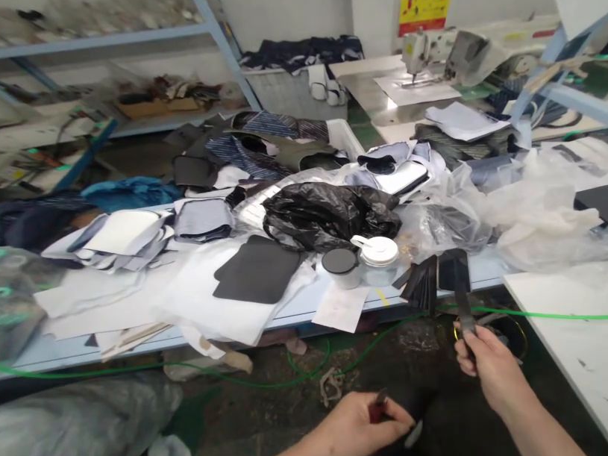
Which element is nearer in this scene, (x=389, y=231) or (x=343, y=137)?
(x=389, y=231)

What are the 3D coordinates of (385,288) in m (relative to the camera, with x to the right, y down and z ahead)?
(0.199, 0.197, 0.552)

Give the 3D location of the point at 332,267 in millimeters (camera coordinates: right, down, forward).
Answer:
(55, 95, 430)

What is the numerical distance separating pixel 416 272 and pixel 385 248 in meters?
0.212

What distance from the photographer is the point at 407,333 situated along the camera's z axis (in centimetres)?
106.5

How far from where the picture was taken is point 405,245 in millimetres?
594

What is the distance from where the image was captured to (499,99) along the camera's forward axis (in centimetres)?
77.0

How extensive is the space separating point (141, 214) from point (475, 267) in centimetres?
91.9

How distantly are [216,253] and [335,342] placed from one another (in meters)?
0.857

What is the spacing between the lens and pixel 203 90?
9.867 feet

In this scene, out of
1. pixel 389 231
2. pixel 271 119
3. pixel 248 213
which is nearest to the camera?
pixel 389 231

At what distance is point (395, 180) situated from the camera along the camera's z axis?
1.837 feet

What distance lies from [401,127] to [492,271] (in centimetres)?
82.8

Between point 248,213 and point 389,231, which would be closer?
point 389,231

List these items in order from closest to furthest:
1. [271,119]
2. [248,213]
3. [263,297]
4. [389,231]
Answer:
[389,231] < [263,297] < [248,213] < [271,119]

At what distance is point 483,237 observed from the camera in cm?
50.6

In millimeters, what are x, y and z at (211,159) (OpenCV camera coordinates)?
(-355, -368, 1067)

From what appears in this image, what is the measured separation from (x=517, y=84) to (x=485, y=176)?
65.7cm

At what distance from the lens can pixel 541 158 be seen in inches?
23.91

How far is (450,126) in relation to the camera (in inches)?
20.97

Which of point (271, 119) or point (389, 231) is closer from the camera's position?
point (389, 231)

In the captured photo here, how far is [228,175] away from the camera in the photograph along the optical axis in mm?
1012

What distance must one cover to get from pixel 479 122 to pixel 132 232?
97.4 cm
